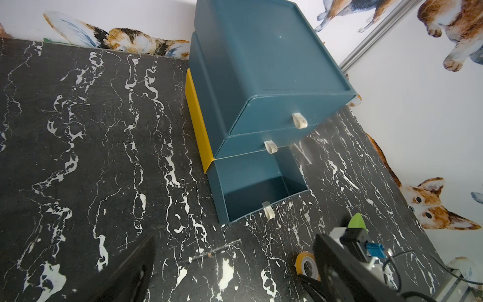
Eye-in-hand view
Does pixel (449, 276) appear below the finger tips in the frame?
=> yes
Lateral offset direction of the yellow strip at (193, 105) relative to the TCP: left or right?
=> left
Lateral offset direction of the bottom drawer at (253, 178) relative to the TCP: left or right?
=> right
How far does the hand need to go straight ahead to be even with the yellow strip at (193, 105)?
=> 282 millimeters
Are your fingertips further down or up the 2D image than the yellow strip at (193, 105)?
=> down
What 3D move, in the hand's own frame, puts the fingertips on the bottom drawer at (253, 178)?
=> 39 millimeters right, 142 millimeters down, 247 millimeters forward
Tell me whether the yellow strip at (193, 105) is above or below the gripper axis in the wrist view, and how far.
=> 4 millimeters up
